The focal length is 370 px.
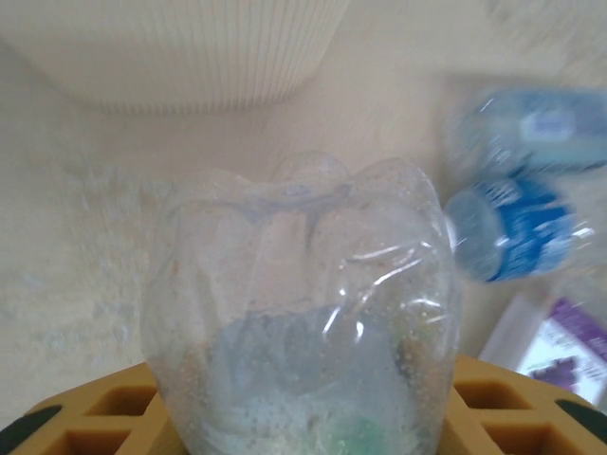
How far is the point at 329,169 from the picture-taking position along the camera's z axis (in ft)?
0.85

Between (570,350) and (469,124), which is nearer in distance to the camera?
(570,350)

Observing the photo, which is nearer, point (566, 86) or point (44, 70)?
point (44, 70)

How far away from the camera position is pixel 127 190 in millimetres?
241

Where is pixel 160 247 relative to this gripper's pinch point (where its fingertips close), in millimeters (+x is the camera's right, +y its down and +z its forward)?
(-87, -20, 136)

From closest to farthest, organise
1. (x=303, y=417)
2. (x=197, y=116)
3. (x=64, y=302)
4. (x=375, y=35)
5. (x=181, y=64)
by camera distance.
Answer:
1. (x=303, y=417)
2. (x=181, y=64)
3. (x=64, y=302)
4. (x=197, y=116)
5. (x=375, y=35)

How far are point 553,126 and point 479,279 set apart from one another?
10.8cm

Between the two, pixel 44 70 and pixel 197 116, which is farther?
pixel 197 116

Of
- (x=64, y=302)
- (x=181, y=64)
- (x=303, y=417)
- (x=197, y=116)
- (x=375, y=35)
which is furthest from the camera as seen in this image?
(x=375, y=35)

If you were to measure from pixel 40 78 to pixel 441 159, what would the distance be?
0.941 ft

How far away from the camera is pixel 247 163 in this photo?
256 millimetres

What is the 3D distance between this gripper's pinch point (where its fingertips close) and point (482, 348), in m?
0.20

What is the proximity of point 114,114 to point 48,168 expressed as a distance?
5.4 cm

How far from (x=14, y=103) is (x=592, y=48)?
45.4 centimetres

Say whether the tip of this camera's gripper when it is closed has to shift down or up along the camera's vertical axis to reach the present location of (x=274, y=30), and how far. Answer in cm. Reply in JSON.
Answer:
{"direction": "up", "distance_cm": 13.1}

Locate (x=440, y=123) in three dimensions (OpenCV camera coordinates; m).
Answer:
(0.109, -0.078, 0.284)

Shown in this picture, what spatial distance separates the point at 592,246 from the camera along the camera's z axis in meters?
0.27

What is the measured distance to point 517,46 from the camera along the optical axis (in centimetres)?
30.7

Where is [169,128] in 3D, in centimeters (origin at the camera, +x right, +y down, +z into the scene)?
(-8.9, -6.6, 25.2)

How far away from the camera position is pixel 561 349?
0.23 m

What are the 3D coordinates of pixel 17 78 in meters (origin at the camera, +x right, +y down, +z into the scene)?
(-0.187, -0.097, 0.242)

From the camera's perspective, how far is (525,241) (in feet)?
0.68

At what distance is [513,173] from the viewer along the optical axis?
0.24m

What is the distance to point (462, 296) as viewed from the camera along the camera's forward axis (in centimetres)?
25.4

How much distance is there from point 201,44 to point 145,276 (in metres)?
0.14

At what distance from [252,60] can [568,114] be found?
0.20 metres

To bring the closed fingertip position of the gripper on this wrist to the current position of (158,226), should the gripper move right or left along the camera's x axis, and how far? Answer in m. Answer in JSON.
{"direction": "left", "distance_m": 0.091}
